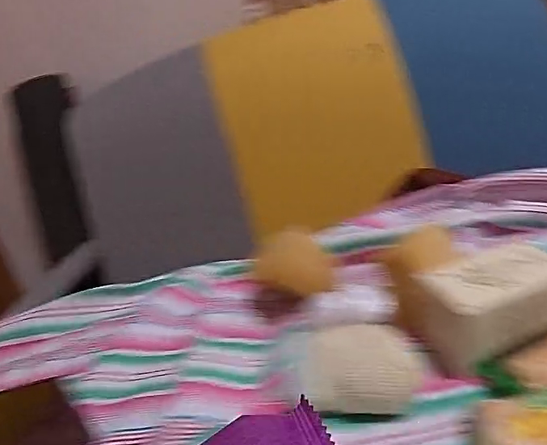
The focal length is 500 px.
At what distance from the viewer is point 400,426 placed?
9.85 inches

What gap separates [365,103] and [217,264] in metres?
0.556

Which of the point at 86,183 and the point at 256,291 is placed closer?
the point at 256,291

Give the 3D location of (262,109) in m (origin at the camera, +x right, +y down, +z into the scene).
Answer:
(-0.018, -0.235, 1.012)

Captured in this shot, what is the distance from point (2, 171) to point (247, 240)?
2.892ft

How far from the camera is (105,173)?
110.0 centimetres

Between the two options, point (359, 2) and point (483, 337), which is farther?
point (359, 2)

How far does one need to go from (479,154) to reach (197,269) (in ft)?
2.163

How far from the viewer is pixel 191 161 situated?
1.050 m

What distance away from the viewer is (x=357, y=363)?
25.9 centimetres

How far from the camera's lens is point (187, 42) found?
1.246m

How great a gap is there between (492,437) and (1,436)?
0.372 m

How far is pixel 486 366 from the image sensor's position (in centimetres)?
26.6

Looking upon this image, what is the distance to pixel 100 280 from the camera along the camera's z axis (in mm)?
1110

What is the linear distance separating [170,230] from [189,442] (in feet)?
2.681

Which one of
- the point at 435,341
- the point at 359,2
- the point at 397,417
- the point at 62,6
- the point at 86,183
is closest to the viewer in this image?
the point at 397,417

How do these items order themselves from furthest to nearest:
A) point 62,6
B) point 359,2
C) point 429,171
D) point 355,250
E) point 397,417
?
1. point 62,6
2. point 359,2
3. point 429,171
4. point 355,250
5. point 397,417

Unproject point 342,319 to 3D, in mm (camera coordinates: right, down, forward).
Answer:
(48, 66, 335)

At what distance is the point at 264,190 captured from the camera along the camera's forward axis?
3.355 feet

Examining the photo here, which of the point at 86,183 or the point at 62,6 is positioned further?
the point at 62,6

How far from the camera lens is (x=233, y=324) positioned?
43.0 centimetres

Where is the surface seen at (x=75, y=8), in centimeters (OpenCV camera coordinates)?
(-52.0, -63.9, 123.8)

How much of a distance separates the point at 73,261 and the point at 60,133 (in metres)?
0.384
